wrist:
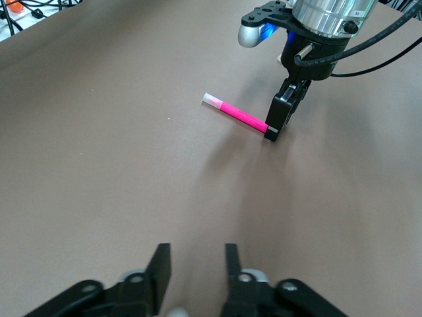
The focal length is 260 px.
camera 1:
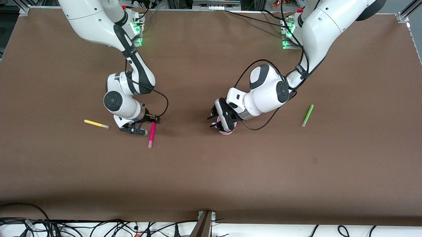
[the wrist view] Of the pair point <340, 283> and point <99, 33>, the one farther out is point <99, 33>.
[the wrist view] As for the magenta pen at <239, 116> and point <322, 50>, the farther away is the magenta pen at <239, 116>.
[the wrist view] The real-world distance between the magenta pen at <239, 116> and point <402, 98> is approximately 47.1 cm.
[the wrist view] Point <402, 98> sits 62.9 cm from the camera.
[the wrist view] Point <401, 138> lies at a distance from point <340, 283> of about 37.3 cm.
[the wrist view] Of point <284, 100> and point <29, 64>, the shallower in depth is point <284, 100>.
